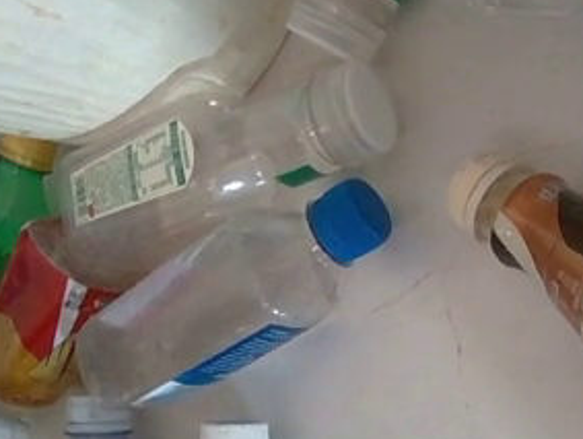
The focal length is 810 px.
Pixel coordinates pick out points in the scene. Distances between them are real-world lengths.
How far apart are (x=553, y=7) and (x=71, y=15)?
0.175m

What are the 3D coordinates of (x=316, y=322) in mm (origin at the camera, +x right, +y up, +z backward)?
(11, -45, -350)

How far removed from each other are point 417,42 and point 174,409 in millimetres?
216

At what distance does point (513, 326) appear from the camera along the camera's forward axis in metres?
0.313

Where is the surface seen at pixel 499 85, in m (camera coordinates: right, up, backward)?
(0.085, 0.054, -0.332)

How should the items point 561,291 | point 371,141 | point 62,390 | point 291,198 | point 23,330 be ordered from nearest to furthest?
1. point 561,291
2. point 371,141
3. point 291,198
4. point 23,330
5. point 62,390

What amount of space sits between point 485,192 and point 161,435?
0.728ft

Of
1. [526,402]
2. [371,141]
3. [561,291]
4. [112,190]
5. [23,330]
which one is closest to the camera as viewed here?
[561,291]

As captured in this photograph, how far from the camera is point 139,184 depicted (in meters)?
0.364

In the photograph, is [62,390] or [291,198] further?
[62,390]

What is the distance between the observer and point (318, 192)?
34.8cm

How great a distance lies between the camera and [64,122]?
0.381 m

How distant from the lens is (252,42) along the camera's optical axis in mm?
388

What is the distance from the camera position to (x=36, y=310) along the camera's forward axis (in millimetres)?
399

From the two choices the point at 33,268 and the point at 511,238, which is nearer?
the point at 511,238

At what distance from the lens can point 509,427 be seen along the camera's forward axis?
12.10 inches

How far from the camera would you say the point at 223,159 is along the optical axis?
34.5 centimetres

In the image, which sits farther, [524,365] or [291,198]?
[291,198]

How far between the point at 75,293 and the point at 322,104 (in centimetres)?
15.6

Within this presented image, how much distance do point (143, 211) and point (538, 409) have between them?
7.43 inches

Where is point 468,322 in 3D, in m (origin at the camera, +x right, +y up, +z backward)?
(0.072, -0.042, -0.324)

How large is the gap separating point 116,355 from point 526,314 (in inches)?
7.22

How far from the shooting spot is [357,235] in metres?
0.321
